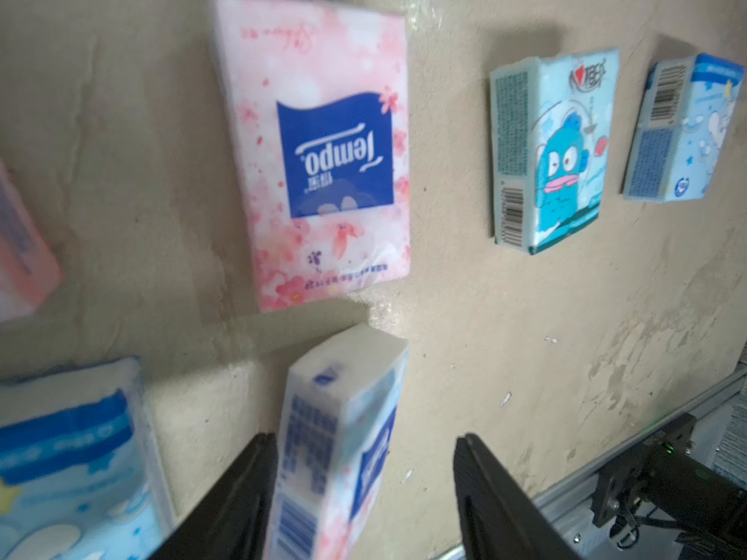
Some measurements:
Lining the jaws up with the pink packet @ x=338, y=435 requires a translation of 1 centimetre left and 0 centimetres up.
Judging by eye, the pink packet @ x=338, y=435 is 9 centimetres from the camera.
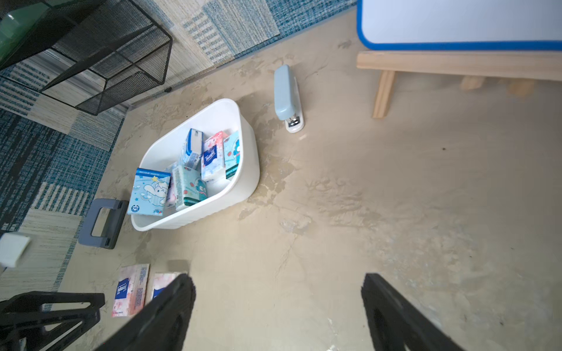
Judging by eye, the storage box @ x=248, y=170 is 28 centimetres from the camera.
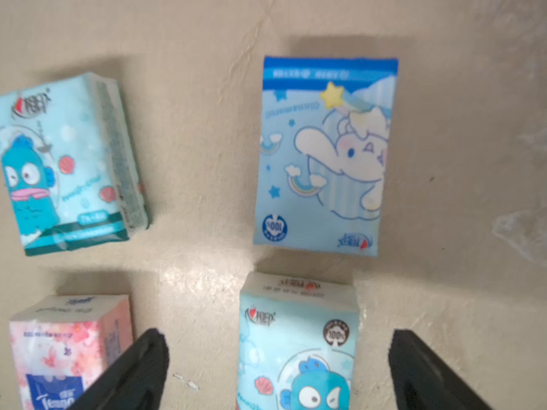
Judging by eye, the light blue packet @ x=323, y=152 is 11 centimetres from the camera.
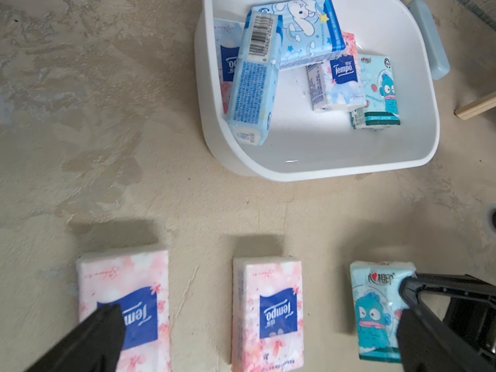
Judging by eye, the light blue rabbit packet @ x=304, y=28 is 26 centimetres from the camera.
